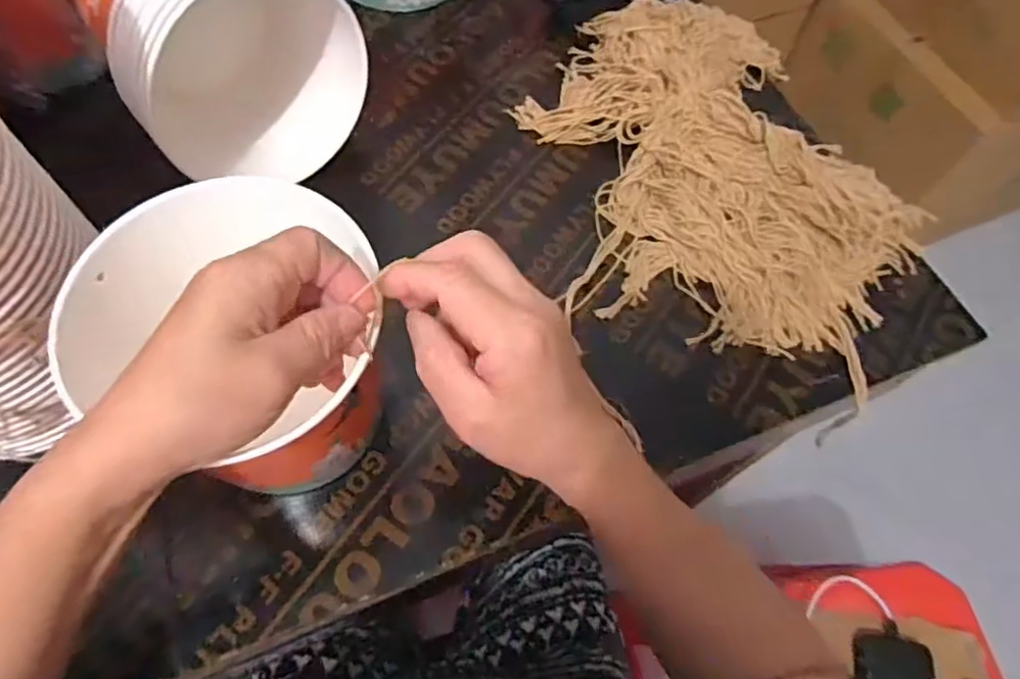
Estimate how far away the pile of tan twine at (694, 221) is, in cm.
52.0
